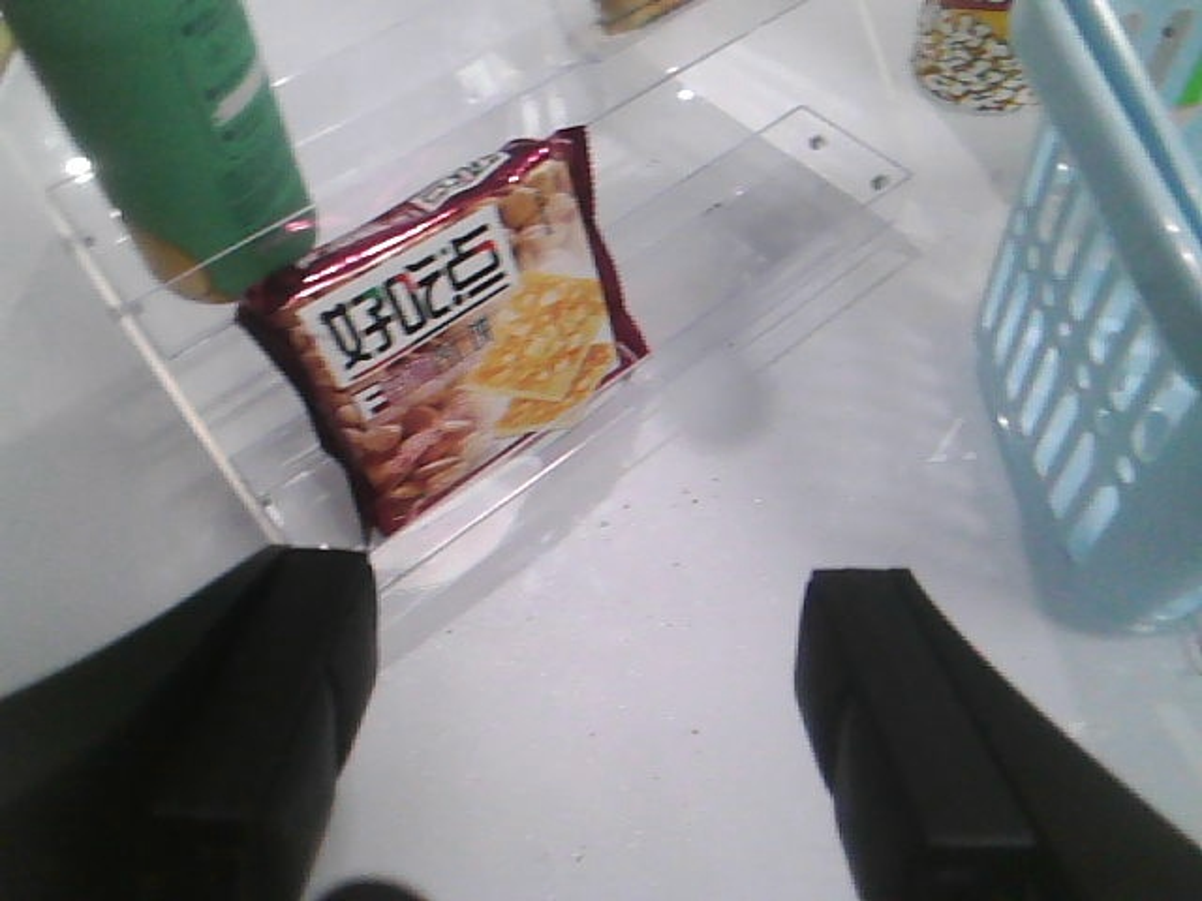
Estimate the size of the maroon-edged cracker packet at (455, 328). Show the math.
Physical size ~ 13.7 cm
Endpoints: (311, 416), (602, 240)
Apparent size = sqrt((602 - 311)**2 + (416 - 240)**2) = 340 px
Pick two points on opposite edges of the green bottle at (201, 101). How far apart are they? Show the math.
Physical size ~ 6.2 cm
Endpoints: (93, 163), (261, 68)
Apparent size = sqrt((261 - 93)**2 + (163 - 68)**2) = 193 px
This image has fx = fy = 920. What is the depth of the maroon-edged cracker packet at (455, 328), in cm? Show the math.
Distance = focal length * physical size / apparent size = 920 * 13.7 / 340 = 37.1 cm
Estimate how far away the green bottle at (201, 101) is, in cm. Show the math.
Distance = focal length * physical size / apparent size = 920 * 6.2 / 193 = 29.6 cm
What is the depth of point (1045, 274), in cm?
34.4
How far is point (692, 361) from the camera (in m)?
0.451
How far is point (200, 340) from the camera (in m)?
0.471
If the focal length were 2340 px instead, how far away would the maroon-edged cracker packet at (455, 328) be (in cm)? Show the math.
Distance = focal length * physical size / apparent size = 2340 * 13.7 / 340 = 94.3 cm
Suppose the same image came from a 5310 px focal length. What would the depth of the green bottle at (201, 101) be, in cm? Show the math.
Distance = focal length * physical size / apparent size = 5310 * 6.2 / 193 = 170.6 cm
